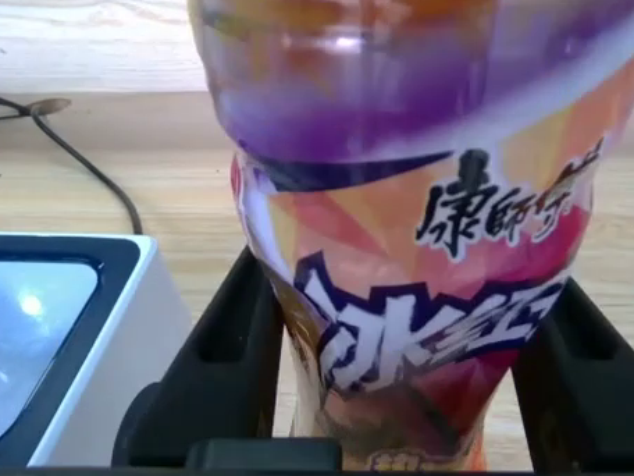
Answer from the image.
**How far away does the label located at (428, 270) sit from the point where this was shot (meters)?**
0.06 meters

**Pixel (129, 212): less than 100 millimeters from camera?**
No

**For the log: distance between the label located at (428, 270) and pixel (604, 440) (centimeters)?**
3 centimeters

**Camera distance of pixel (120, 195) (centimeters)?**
33 centimeters

